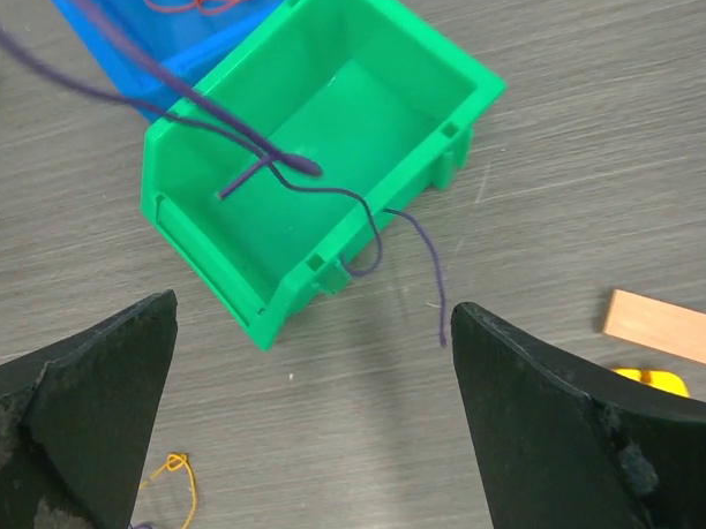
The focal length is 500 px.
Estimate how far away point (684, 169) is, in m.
0.286
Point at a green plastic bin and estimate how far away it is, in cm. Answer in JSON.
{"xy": [347, 80], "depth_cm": 33.1}
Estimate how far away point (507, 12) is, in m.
0.325
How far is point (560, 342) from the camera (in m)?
0.280
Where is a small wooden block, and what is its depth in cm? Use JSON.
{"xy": [650, 322], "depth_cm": 26.2}
